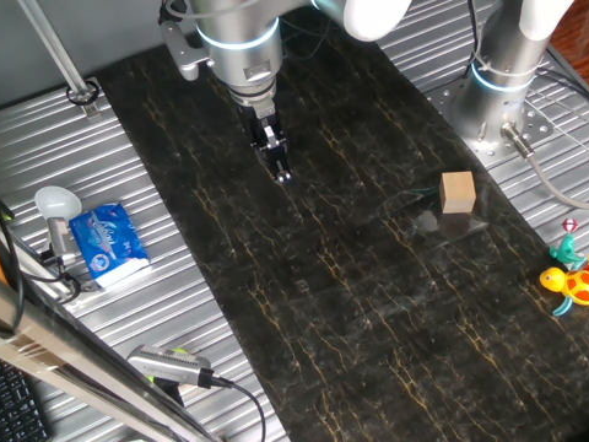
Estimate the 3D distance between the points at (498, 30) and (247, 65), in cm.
48.9
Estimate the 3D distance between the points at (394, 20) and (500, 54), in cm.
41.6
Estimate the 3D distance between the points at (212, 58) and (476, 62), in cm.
55.7
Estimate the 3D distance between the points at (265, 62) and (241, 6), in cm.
9.8
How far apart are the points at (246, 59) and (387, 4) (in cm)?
19.1
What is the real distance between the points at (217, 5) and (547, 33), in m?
0.601
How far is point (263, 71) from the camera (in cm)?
73.2
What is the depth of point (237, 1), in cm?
62.3
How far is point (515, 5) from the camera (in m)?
0.912
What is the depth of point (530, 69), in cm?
104.2
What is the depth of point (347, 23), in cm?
63.6
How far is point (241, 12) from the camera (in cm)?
63.8
